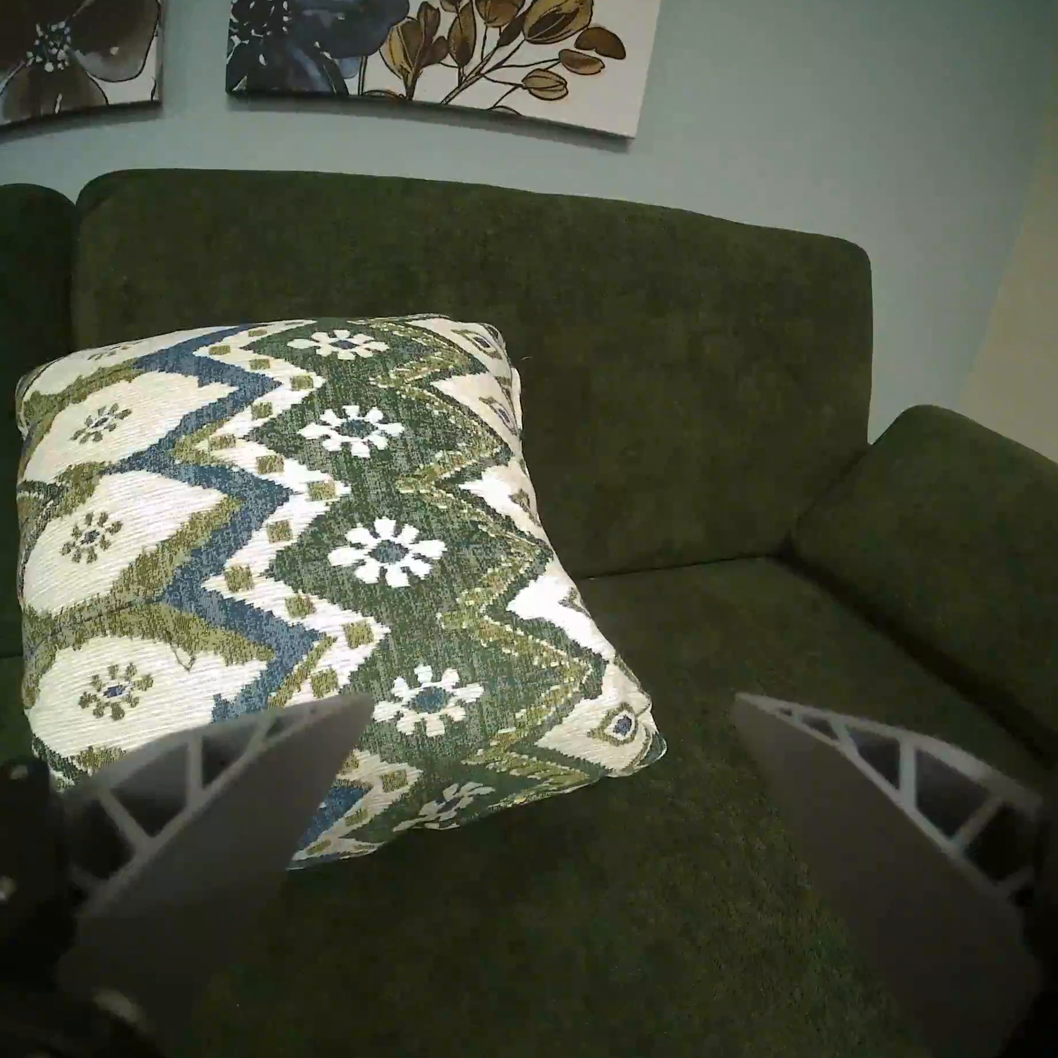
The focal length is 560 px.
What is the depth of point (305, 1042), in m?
0.26
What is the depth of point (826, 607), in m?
0.68
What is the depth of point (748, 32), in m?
0.79
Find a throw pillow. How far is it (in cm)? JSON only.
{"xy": [326, 568], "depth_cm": 29.2}
